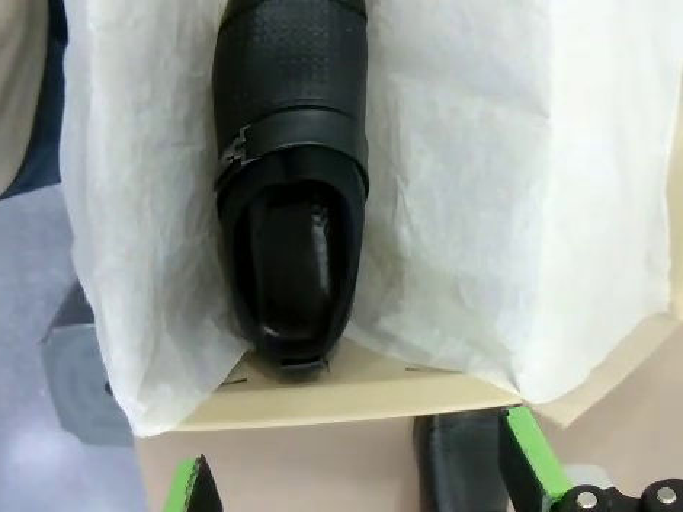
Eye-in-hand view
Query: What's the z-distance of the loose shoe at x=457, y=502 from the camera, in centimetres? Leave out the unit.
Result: 35.8
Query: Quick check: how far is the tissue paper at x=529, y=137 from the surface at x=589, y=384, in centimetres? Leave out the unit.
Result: 16.2
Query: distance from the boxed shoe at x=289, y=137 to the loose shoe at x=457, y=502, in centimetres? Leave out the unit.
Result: 28.6
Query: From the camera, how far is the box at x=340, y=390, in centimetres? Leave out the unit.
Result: 28.4
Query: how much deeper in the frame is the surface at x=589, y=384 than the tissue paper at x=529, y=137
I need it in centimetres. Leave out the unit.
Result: 6.0
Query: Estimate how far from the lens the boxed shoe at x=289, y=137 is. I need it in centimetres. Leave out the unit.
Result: 24.8
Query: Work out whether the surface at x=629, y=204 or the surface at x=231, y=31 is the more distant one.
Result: surface at x=629, y=204
